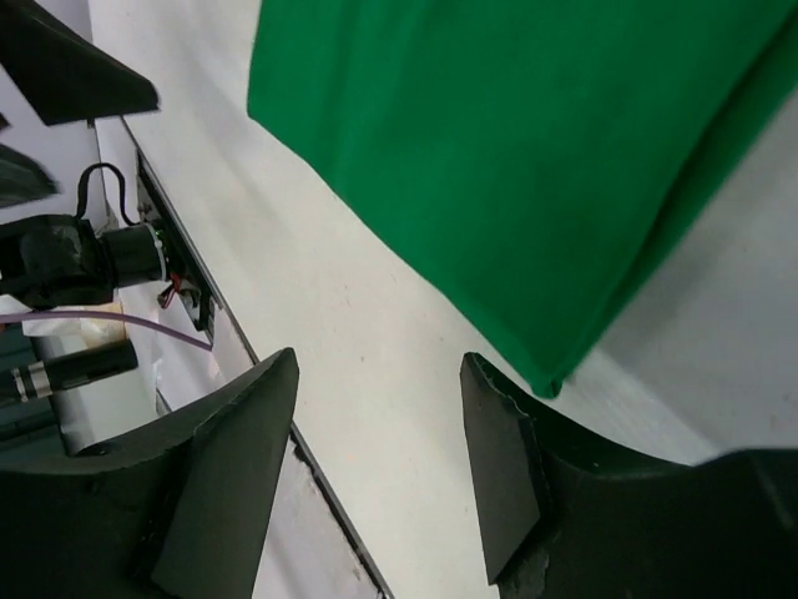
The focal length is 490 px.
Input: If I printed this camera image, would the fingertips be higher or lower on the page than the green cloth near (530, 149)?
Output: The fingertips are lower in the camera image.
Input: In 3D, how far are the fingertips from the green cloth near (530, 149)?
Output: 79 millimeters away.
